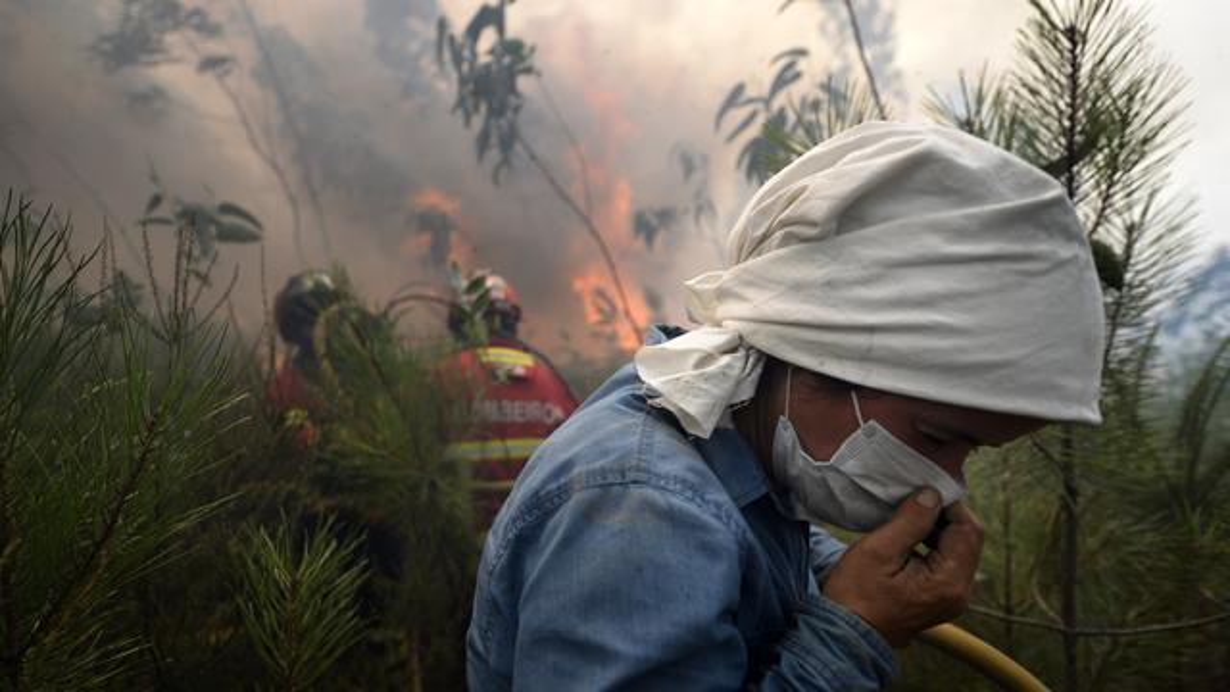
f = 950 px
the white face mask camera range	56.3 cm
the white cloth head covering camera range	51.8 cm
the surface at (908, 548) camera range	52.3 cm
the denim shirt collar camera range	55.7 cm
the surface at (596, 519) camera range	47.2 cm
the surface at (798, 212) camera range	53.9 cm
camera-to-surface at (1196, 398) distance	80.6 cm
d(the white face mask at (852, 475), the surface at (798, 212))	15.9 cm
